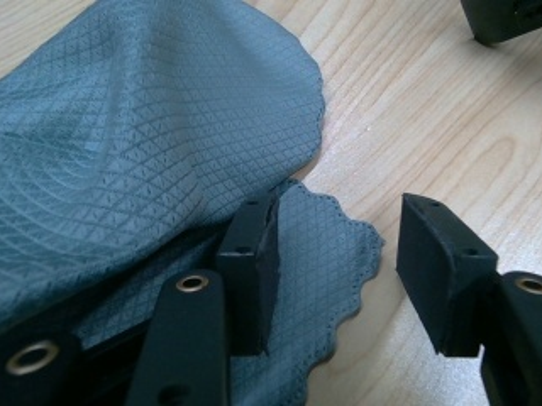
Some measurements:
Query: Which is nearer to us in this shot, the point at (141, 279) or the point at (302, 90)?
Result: point at (141, 279)
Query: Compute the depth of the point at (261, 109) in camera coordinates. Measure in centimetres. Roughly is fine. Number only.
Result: 10
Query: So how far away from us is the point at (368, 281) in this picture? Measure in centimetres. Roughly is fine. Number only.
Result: 11
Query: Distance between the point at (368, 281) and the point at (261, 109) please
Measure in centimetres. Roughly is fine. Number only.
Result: 6
